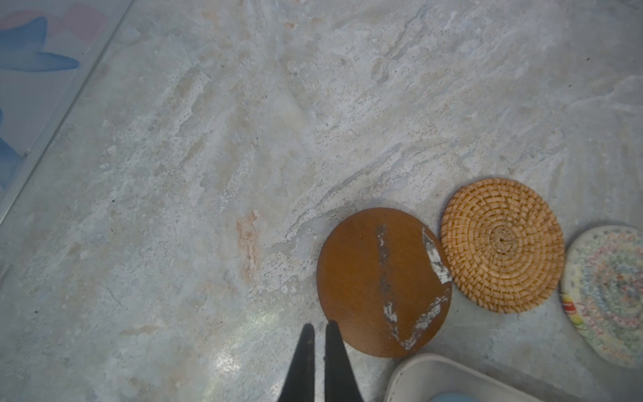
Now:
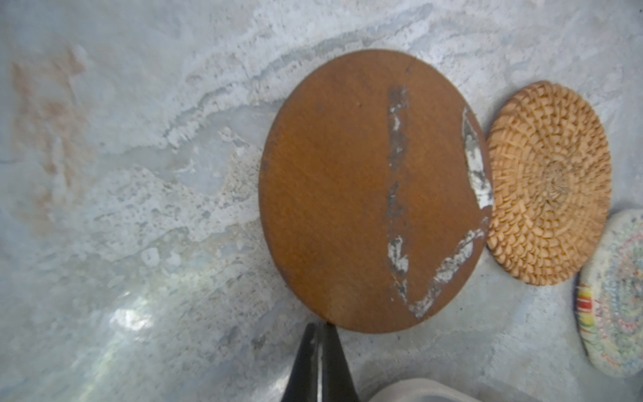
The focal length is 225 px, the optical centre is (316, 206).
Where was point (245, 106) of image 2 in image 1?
[315, 217]
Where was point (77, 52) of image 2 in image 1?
[254, 211]
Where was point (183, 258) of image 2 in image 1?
[297, 289]
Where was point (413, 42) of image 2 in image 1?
[393, 164]
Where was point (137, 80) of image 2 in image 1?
[274, 217]
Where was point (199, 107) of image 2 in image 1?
[297, 222]
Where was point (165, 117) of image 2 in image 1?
[285, 229]
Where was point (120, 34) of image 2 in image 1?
[267, 201]
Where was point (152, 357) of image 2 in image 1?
[288, 336]
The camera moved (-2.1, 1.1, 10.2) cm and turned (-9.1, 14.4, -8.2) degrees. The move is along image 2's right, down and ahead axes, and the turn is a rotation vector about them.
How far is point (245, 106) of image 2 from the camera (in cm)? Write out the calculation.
In image 1: (315, 217)
Lens distortion: small, but non-square pixels can throw off triangulation
Estimated depth ≈ 8.7 cm
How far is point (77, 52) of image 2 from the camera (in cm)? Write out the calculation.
In image 1: (254, 211)
Lens distortion: small, but non-square pixels can throw off triangulation
Estimated depth ≈ 7.3 cm
